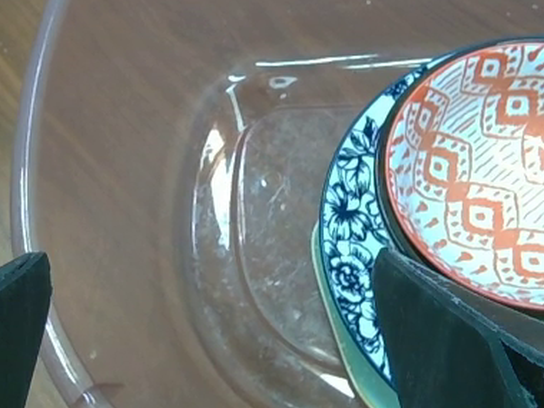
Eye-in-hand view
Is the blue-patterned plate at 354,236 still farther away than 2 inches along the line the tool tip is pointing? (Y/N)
Y
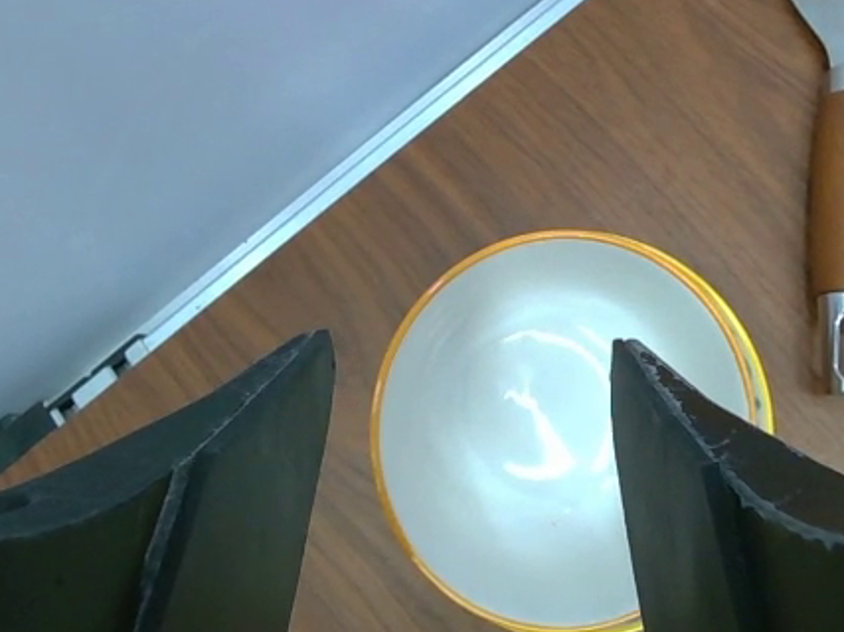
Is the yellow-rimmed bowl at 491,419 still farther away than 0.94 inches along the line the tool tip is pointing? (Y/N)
Y
